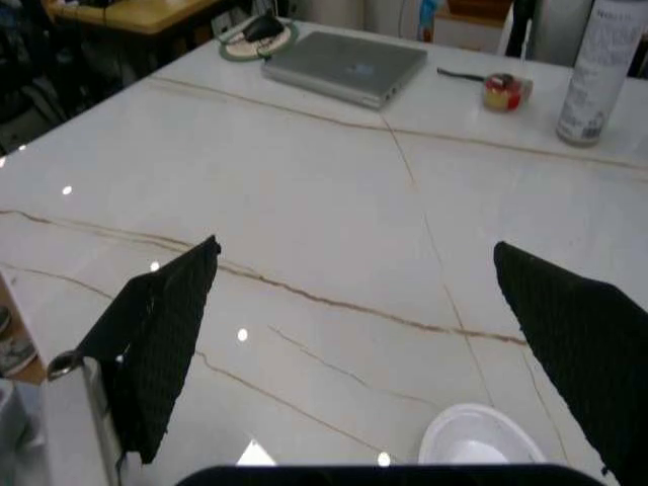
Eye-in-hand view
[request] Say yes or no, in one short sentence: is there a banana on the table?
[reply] No, there is no banana on the table.
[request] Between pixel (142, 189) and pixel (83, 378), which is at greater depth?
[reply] Pixel (142, 189) sits farther back.
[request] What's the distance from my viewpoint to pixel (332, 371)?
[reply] Approximately 0.305 meters.
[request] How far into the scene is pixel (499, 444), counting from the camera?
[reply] It's about 0.247 meters away.
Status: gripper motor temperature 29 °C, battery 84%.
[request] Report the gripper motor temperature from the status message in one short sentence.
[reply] The gripper motor temperature is 29 °C.
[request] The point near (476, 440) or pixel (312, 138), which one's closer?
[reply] It's the point near (476, 440).
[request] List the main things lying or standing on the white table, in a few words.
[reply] Laptop, tape roll, spray can, white bowl, mouse
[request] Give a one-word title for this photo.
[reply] Tabletop
